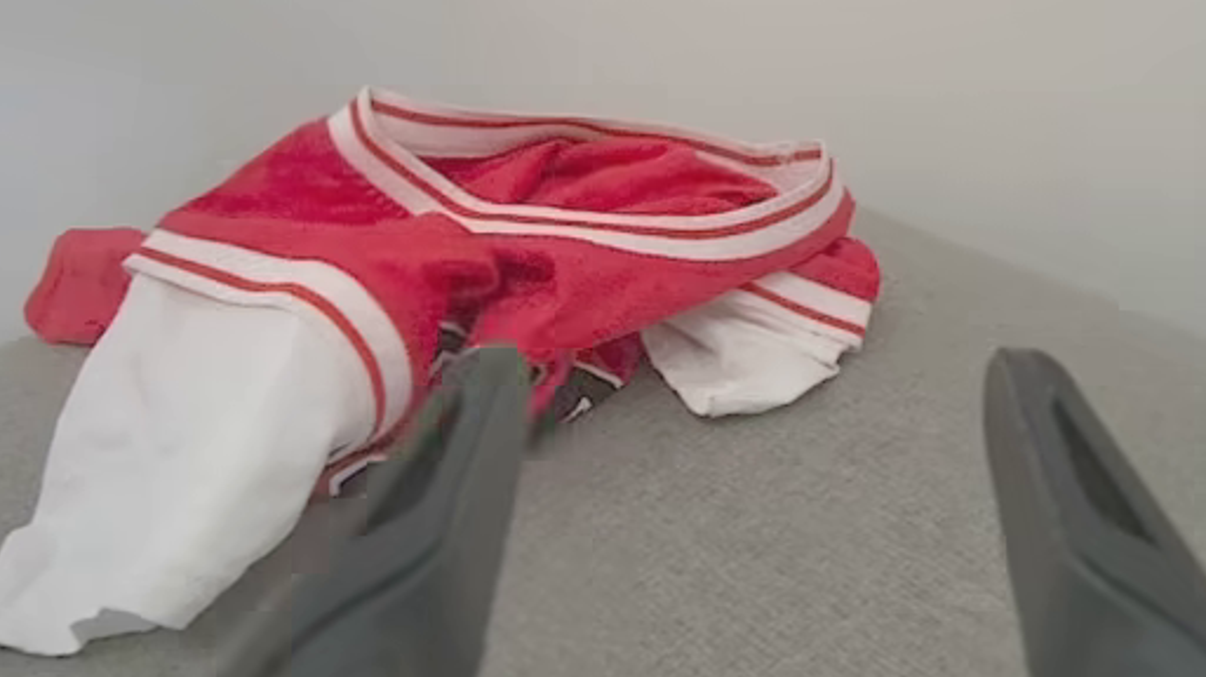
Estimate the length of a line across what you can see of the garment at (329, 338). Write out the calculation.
Real size ~ 24.8 cm
Endpoints: (55, 440), (825, 155)
Size in pixels = sqrt((825 - 55)**2 + (440 - 155)**2) = 821 px
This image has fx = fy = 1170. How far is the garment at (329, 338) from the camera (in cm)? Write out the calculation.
Depth = focal length * real size / size in pixels = 1170 * 24.8 / 821 = 35.3 cm
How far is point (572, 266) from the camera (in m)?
0.336
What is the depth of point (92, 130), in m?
0.894
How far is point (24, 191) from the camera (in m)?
0.875
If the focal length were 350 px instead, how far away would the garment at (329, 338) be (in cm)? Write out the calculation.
Depth = focal length * real size / size in pixels = 350 * 24.8 / 821 = 10.6 cm
